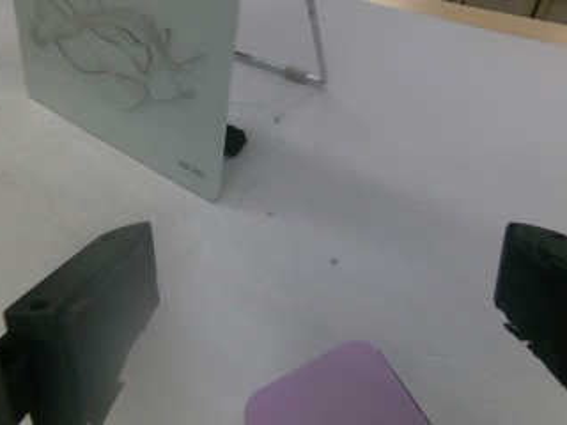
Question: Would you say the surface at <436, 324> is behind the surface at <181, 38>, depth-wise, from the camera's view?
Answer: Nope

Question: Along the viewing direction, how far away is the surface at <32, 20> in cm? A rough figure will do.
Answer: 27 centimetres

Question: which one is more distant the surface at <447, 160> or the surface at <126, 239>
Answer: The surface at <447, 160>

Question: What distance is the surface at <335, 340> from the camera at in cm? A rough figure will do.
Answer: 17 centimetres

